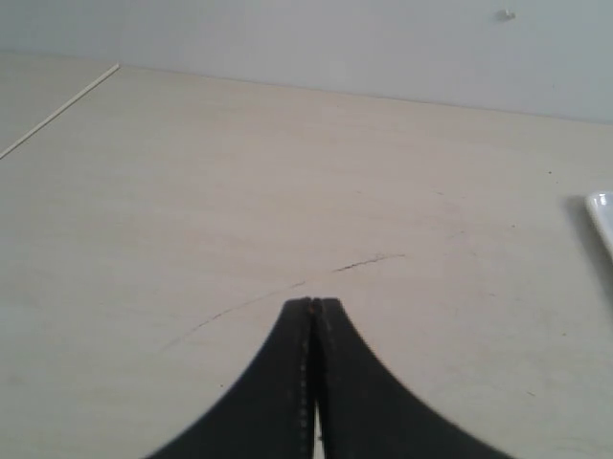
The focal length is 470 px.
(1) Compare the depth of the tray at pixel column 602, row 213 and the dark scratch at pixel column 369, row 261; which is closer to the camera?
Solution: the dark scratch
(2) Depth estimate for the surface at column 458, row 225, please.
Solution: ~17.8 inches
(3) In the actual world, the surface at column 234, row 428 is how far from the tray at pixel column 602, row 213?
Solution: ~20.7 inches
